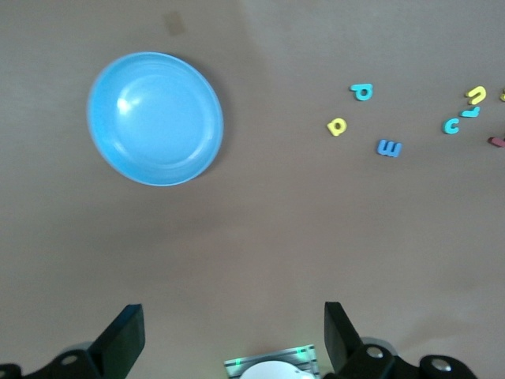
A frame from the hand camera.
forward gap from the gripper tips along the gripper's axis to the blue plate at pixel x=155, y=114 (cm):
32
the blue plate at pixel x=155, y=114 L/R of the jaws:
left
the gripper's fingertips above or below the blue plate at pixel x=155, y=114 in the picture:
below
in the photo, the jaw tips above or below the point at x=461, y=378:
above
